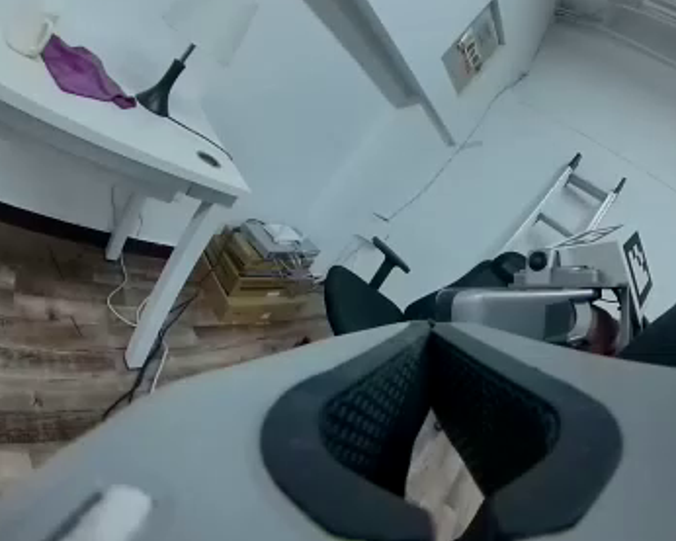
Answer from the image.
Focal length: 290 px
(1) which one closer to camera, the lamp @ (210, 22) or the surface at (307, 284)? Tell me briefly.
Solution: It's the lamp @ (210, 22).
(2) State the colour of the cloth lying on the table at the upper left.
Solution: Purple
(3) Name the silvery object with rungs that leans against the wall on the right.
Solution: A ladder
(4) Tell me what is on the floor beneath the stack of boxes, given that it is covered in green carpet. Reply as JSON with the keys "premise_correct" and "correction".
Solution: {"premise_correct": false, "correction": "The floor is not green carpet; it has a brown wood-plank look."}
